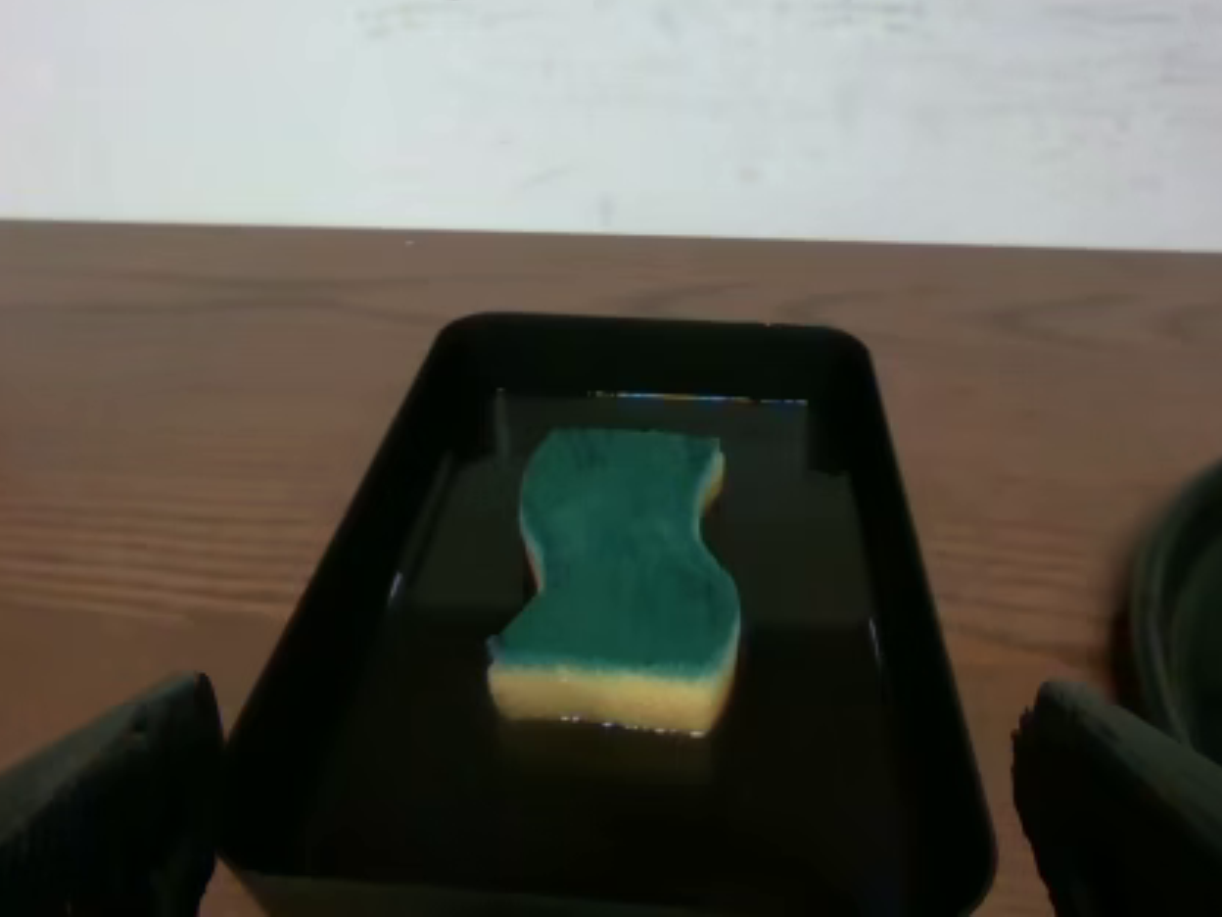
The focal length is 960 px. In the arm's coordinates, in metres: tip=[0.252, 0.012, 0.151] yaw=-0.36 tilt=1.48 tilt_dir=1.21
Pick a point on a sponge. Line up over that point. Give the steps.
Sponge: pixel (612, 653)
Where the gripper would land: below the picture
Error right in the picture ≈ -0.002 m
Error up in the picture ≈ 0.131 m
Picture right, in the arm's axes = (cos(yaw), sin(yaw)) = (cos(-0.36), sin(-0.36)) = (0.936, -0.352)
Picture up, in the arm's axes = (-sin(yaw), cos(yaw)) = (0.352, 0.936)
Move = error right × picture right + error up × picture up = -0.002 × (0.936, -0.352) + 0.131 × (0.352, 0.936) = (0.044, 0.123) m
New position = tip + move = (0.252, 0.012) + (0.044, 0.123) = (0.296, 0.135) m
Length of the move = √(0.044² + 0.123²) = 0.131 m
Lined up before moving (within 0.02 m)? 0.131 ≥ 0.02, so no
